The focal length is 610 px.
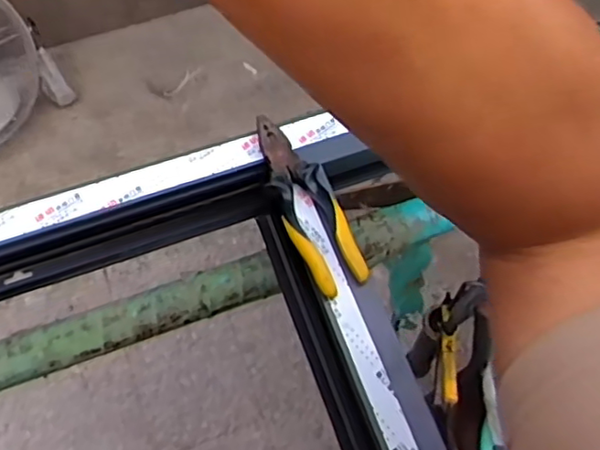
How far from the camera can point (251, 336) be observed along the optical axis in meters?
1.874

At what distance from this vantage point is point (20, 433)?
1.753 m

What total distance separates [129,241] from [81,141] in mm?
1582

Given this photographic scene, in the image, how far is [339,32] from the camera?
19.2cm

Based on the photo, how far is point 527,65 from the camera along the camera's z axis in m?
0.212

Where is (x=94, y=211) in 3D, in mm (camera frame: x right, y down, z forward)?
(-205, -13, 619)

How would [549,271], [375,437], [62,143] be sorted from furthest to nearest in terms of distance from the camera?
[62,143] → [375,437] → [549,271]

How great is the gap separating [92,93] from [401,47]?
211.8cm

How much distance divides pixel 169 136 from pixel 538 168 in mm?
1996

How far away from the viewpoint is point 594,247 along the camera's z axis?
26.6cm

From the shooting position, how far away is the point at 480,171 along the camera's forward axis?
0.246m

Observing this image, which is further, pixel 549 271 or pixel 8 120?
pixel 8 120

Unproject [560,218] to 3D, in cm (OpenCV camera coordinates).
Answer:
(11.2, -0.3, 26.2)

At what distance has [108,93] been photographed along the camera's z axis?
213.8 cm

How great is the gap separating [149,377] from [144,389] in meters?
0.036

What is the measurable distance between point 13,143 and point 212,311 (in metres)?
1.681

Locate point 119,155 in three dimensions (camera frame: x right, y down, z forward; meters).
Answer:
(-0.622, -0.238, 2.122)

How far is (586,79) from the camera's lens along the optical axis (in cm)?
22.8

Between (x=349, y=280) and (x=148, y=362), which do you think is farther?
(x=148, y=362)

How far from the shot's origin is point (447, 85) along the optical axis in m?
0.210

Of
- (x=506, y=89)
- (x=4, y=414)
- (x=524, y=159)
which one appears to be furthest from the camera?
(x=4, y=414)

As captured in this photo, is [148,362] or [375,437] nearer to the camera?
[375,437]

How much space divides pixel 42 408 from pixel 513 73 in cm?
184.9
